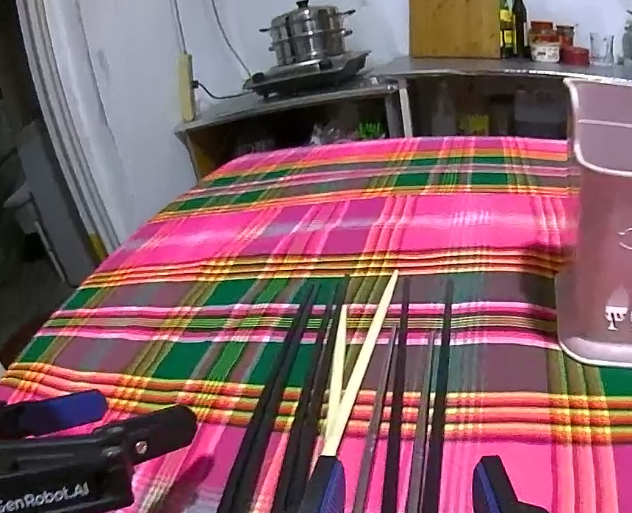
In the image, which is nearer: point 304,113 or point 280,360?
point 280,360

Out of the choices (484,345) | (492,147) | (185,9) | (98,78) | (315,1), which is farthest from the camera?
(315,1)

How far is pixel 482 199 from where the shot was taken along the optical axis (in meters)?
0.402

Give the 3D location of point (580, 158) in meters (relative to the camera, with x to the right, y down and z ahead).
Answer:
(0.116, -0.051, 0.179)

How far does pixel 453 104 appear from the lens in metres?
1.463

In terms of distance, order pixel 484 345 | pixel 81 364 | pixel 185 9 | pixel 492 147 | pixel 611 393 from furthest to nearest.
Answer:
pixel 185 9 → pixel 492 147 → pixel 81 364 → pixel 484 345 → pixel 611 393

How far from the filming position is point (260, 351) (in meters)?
0.285

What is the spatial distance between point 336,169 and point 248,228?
0.163 m

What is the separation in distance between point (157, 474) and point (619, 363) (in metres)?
0.262

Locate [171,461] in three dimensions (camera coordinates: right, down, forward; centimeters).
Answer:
(-8.4, 10.7, 22.3)

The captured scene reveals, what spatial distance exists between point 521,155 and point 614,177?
37.8 cm

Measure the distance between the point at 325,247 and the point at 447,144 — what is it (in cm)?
30.4

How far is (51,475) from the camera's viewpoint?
122 millimetres

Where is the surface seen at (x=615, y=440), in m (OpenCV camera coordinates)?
(0.136, 0.080, 0.161)

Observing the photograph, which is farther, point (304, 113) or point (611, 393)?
point (304, 113)

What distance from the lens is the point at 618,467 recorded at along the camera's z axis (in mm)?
149

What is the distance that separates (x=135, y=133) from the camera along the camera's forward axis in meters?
1.316

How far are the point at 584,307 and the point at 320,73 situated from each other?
1222 mm

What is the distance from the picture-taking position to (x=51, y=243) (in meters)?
2.026

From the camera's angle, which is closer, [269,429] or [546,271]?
[269,429]

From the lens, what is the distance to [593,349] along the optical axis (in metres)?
0.206

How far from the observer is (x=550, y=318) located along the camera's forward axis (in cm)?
24.7

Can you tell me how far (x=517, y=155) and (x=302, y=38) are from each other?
1.066m
